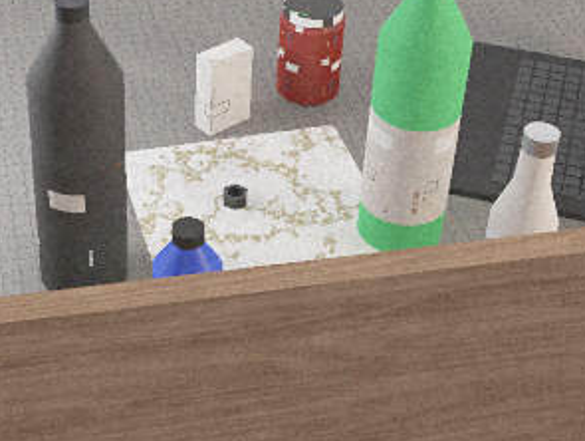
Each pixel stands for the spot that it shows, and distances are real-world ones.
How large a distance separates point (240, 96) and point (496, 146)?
0.295 metres

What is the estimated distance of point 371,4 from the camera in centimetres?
174.9

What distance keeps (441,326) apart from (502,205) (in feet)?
1.432

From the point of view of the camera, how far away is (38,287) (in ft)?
4.196

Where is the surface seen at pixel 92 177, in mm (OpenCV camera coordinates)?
(-182, -39, 1176)

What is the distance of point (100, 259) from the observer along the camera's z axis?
4.068 ft

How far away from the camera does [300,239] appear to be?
135.9 centimetres

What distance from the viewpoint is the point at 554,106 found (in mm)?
1561

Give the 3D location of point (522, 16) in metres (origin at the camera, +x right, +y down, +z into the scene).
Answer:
(0.304, -0.270, 1.745)

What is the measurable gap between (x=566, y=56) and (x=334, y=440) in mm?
995

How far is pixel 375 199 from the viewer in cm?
132.1

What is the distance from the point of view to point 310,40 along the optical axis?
4.884 feet

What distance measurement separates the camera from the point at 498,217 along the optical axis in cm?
117.5
